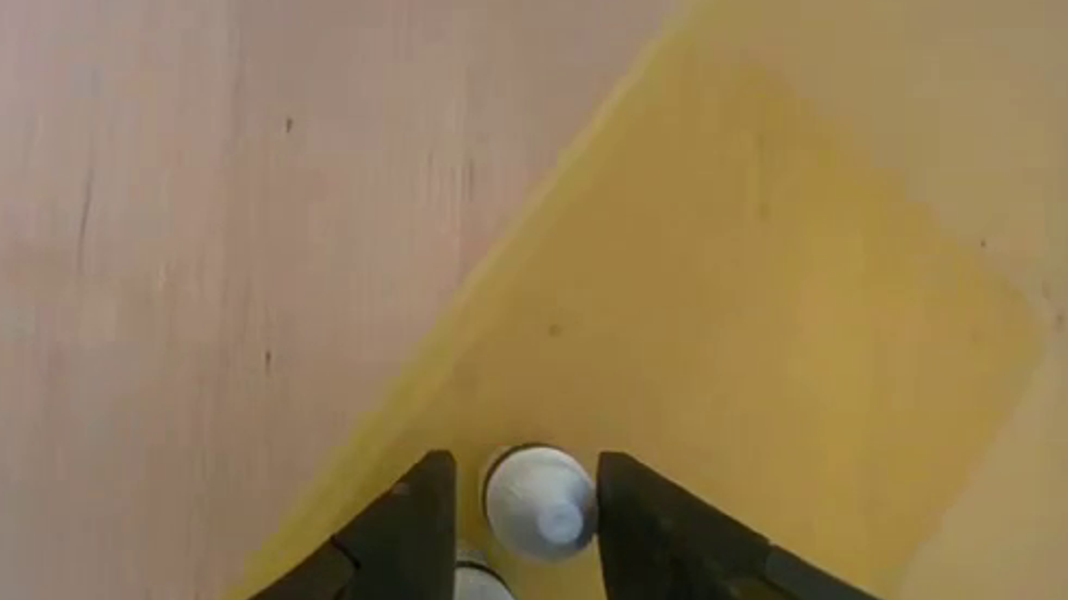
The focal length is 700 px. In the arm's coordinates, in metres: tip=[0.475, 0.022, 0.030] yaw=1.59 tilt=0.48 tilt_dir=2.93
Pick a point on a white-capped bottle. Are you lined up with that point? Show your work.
White-capped bottle: at (538, 501)
Where the gripper would land: (522, 505)
Error right in the picture ≈ 0.001 m
Error up in the picture ≈ 0.001 m
Picture right, in the arm's axes = (cos(yaw), sin(yaw)) = (cos(1.59), sin(1.59)) = (-0.019, 1.000)
Picture up, in the arm's axes = (-sin(yaw), cos(yaw)) = (-1.000, -0.019)
Move = error right × picture right + error up × picture up = 0.001 × (-0.019, 1.000) + 0.001 × (-1.000, -0.019) = (-0.001, 0.001) m
New position = tip + move = (0.475, 0.022) + (-0.001, 0.001) = (0.474, 0.023) m
Distance to move = √((-0.001)² + 0.001²) = 0.001 m
Lined up (within 0.02 m)? 0.001 < 0.02, so yes
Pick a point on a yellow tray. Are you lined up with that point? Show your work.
Yellow tray: at (779, 320)
Where the gripper would land: (522, 505)
Error right in the picture ≈ 0.063 m
Error up in the picture ≈ 0.038 m
Picture right, in the arm's axes = (cos(yaw), sin(yaw)) = (cos(1.59), sin(1.59)) = (-0.019, 1.000)
Picture up, in the arm's axes = (-sin(yaw), cos(yaw)) = (-1.000, -0.019)
Move = error right × picture right + error up × picture up = 0.063 × (-0.019, 1.000) + 0.038 × (-1.000, -0.019) = (-0.039, 0.062) m
New position = tip + move = (0.475, 0.022) + (-0.039, 0.062) = (0.436, 0.084) m
Distance to move = √((-0.039)² + 0.062²) = 0.073 m
Lined up (within 0.02 m)? 0.073 ≥ 0.02, so no
